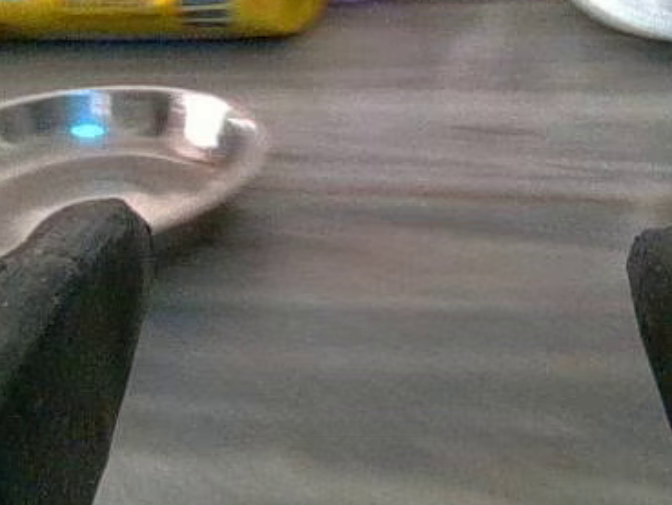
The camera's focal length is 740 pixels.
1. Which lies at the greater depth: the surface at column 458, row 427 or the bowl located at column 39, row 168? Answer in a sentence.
Between the surface at column 458, row 427 and the bowl located at column 39, row 168, the more distant from the lens is the bowl located at column 39, row 168.
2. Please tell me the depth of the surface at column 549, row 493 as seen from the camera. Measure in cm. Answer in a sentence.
The distance between the lens and the surface at column 549, row 493 is 18.7cm.
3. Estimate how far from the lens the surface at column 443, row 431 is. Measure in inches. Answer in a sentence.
The estimated depth of the surface at column 443, row 431 from the camera is 8.1in.
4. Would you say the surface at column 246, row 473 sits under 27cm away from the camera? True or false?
true
